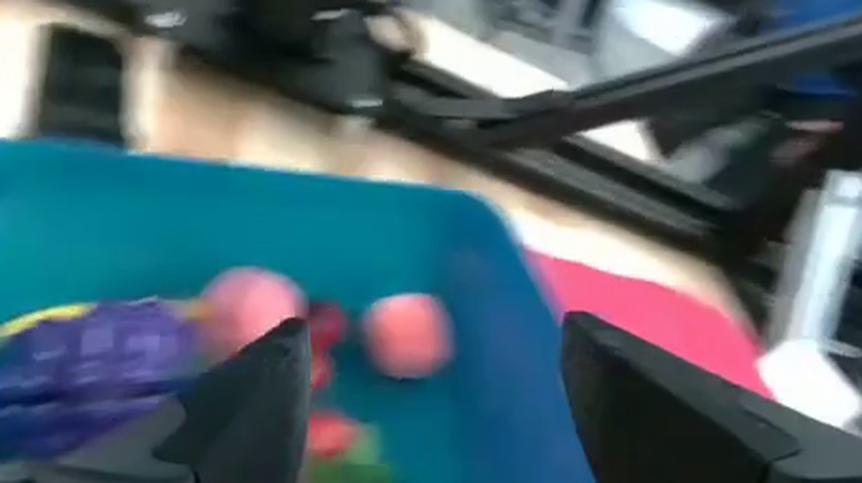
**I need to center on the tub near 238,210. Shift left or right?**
Left.

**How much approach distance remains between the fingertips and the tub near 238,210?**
~91 mm.

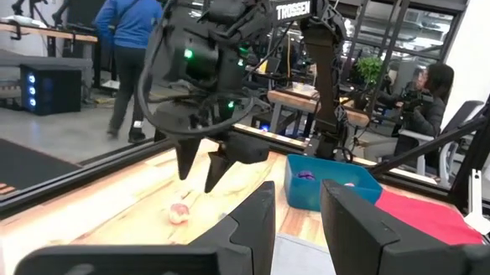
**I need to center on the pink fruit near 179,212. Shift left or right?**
Left.

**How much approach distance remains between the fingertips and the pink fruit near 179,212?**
~258 mm.

